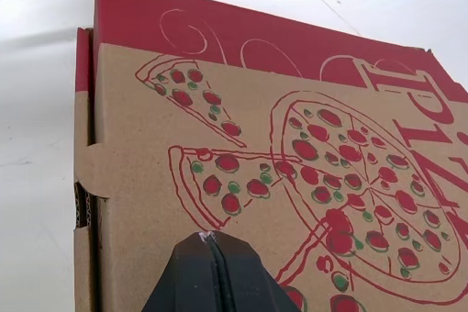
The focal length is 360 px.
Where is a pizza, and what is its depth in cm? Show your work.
Pixel: (365, 203)
Opposite edges: (292, 94), (417, 299)
Span in pixels = √((417 - 292)² + (299 - 94)²) = 240 px
Real span ≈ 9.3 cm
Distance = focal length × real span / span in pixels = 360 × 9.3 / 240 = 14.0 cm
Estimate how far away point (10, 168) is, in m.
0.22
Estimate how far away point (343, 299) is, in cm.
10.9
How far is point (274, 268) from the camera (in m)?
0.11
